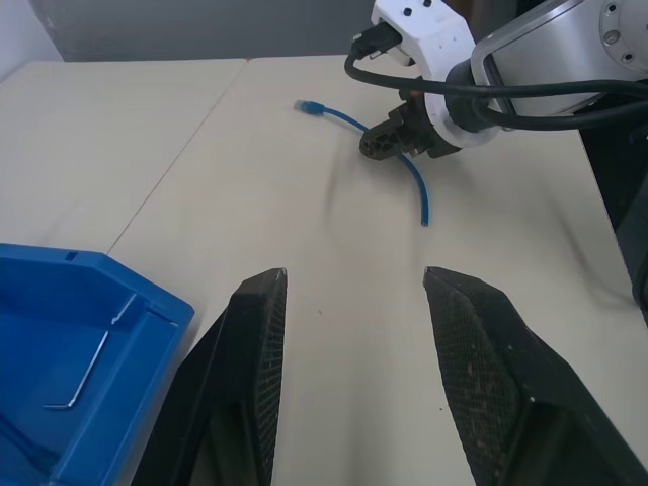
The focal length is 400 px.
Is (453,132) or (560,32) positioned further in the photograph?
(453,132)

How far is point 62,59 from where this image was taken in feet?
2.38

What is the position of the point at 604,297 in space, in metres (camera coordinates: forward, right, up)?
(0.262, 0.187, -0.035)

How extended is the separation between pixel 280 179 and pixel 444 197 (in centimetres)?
15.0

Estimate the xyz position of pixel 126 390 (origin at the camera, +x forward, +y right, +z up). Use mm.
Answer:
(207, -103, -76)

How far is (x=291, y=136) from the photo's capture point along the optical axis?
42.4 centimetres

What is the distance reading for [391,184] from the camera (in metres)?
0.35

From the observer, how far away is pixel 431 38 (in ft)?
0.79

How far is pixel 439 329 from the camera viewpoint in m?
0.09

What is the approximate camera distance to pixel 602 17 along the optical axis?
184 mm

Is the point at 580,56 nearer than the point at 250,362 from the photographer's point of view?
No

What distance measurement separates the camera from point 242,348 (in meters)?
0.07

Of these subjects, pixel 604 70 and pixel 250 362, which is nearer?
pixel 250 362

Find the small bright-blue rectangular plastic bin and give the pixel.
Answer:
(62, 305)

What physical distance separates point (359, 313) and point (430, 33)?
0.18m

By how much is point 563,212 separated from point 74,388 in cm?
37.3

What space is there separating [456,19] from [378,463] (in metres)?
0.27

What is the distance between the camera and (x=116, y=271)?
225 mm
